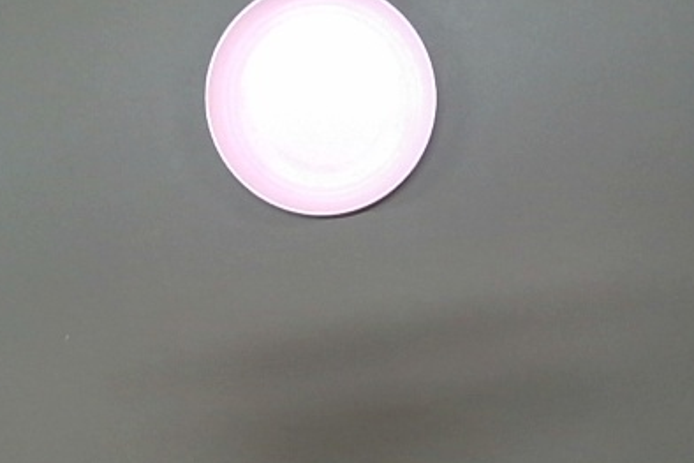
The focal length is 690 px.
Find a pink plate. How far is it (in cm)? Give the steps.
Location: (321, 83)
Opposite edges: (238, 15), (402, 179)
Size in pixels = √((402 - 238)² + (179 - 15)²) = 232 px
Real size ≈ 19.8 cm
Distance = focal length × real size / size in pixels = 690 × 19.8 / 232 = 58.9 cm
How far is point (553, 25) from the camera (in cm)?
59.1
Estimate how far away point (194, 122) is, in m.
0.611
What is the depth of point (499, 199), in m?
0.612
